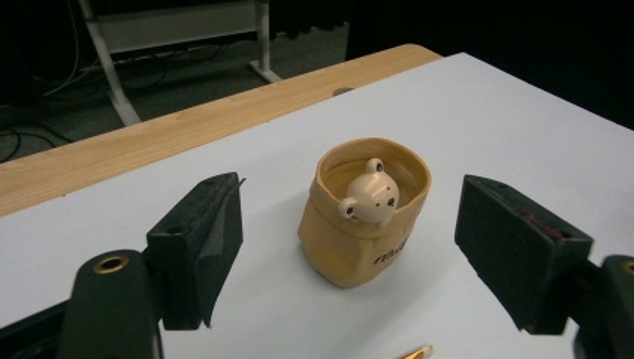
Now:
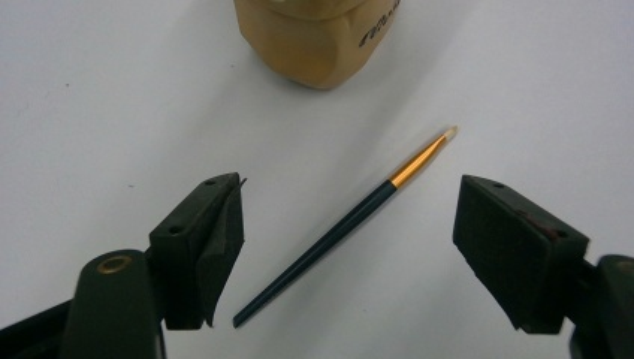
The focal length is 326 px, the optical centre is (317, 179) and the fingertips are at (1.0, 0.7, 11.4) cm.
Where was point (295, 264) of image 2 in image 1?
out of view
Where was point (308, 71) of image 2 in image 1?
[335, 268]
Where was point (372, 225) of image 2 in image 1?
out of view
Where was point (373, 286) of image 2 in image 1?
out of view
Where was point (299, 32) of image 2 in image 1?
[341, 240]
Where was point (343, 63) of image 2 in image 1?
[360, 270]
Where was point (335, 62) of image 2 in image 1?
[356, 267]
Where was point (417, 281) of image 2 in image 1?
out of view
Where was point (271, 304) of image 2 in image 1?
out of view
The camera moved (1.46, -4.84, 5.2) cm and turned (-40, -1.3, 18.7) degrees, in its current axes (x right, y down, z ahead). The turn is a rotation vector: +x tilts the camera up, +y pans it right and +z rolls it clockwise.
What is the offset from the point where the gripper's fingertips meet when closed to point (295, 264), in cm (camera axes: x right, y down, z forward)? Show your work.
Same point in image 1: out of view, so can't triangulate
Depth by eye ~ 16.6 cm
Right of the camera = (x - centre x) * depth / focal length = (295 - 317) * 16.6 / 326 = -1.1 cm
Down from the camera = (y - centre y) * depth / focal length = (264 - 179) * 16.6 / 326 = 4.3 cm
Offset = (right, down, depth) - fingertips = (-1.1, 4.3, 16.6) - (1.0, 0.7, 11.4) = (-2.1, 3.6, 5.2) cm
Would closing now pinch that exact spot? no
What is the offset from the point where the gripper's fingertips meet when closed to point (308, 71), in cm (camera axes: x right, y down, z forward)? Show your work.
Same point in image 1: (335, 268)
Lens distortion: small
Corrected for the turn = (335, 268) rotated by (40, 1.3, -18.7) degrees = (333, 20)
Disparity in y = 20 - 71 = -51 px
Pixels from centre = 20 - 179 = -159 px
Depth = (focal length * move down - pixels from centre * move ahead) / disparity = (326 * (-4.84) - (-159) * 5.2) / (-51) = (-1577.84 - (-826.8)) / (-51) = -751.04 / (-51) = 14.7 cm
Right of the camera = (x - centre x) * depth / focal length = (308 - 317) * 14.7 / 326 = -0.4 cm
Down from the camera = (y - centre y) * depth / focal length = (71 - 179) * 14.7 / 326 = -4.9 cm
Offset = (right, down, depth) - fingertips = (-0.4, -4.9, 14.7) - (1.0, 0.7, 11.4) = (-1.4, -5.6, 3.3) cm
Would closing now pinch that exact spot? no
